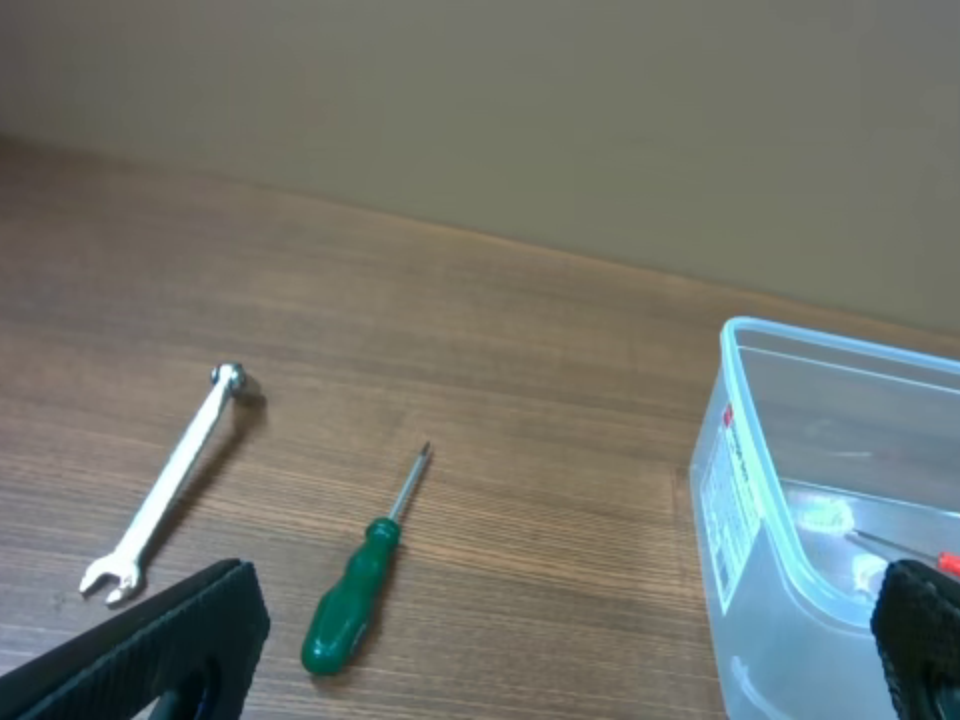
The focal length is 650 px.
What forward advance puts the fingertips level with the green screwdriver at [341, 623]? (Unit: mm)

105 mm

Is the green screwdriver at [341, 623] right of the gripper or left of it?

Left

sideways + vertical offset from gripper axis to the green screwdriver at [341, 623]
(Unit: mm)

Left by 88 mm / down by 124 mm

